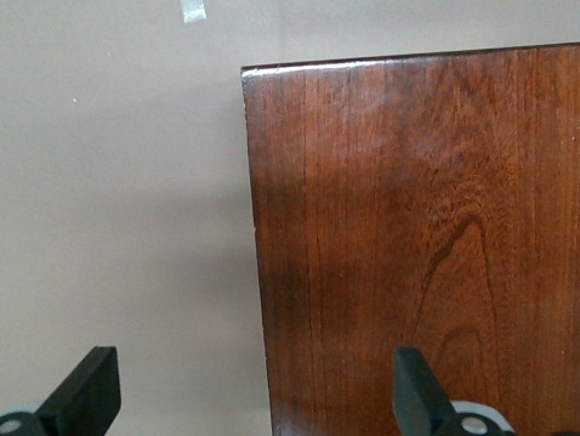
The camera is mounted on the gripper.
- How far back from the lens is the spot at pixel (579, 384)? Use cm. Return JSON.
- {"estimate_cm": 39.0}
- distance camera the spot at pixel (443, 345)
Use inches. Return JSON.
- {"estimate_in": 14.7}
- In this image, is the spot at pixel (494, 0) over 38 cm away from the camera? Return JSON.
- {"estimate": true}
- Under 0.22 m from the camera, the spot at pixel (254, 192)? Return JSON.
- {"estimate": false}
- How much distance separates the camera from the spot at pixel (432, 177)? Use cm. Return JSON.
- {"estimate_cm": 33.5}
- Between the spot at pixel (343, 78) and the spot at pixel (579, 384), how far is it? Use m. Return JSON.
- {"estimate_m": 0.308}
